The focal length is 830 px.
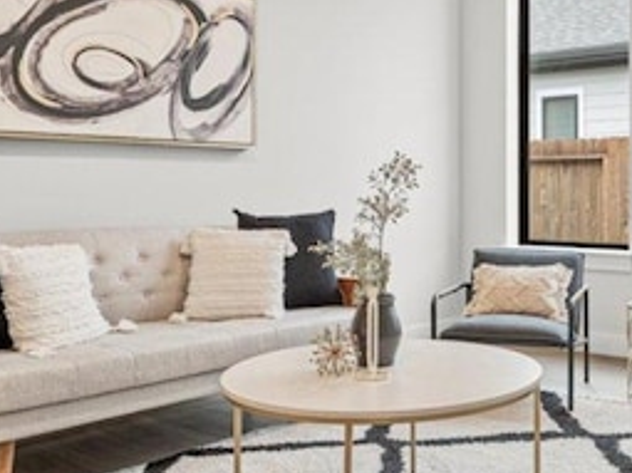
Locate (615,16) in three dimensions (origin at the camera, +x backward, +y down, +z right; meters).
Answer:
(-5.02, -1.41, 1.90)

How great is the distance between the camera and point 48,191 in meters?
3.89

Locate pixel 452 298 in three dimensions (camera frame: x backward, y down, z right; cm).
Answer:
(-551, 41, 91)

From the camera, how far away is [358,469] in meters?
3.18

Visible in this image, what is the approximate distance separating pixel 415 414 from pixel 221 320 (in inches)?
68.5

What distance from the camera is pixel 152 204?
422cm

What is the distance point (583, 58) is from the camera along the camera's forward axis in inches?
205

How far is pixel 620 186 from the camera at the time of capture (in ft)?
16.2

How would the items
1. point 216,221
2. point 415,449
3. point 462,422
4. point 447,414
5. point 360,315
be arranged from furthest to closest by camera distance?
point 216,221 > point 462,422 > point 415,449 > point 360,315 > point 447,414

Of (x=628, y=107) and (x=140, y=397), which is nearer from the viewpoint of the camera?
(x=140, y=397)

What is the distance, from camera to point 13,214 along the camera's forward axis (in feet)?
12.4

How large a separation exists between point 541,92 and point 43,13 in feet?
10.2

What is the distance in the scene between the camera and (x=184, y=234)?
4.05 m

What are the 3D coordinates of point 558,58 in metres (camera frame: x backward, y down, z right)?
(-5.34, -1.20, 1.62)

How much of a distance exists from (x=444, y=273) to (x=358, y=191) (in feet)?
3.27

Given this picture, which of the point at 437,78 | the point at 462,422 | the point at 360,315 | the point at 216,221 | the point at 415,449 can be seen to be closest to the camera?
the point at 360,315

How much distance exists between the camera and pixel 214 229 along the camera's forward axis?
4080 millimetres

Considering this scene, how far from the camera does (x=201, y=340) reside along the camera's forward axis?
11.2 ft

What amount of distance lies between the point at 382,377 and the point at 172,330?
4.13 feet

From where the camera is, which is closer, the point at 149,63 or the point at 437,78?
the point at 149,63

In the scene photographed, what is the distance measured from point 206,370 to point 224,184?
1307 mm

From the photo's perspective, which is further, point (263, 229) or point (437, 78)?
point (437, 78)

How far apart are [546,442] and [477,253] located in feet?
4.75
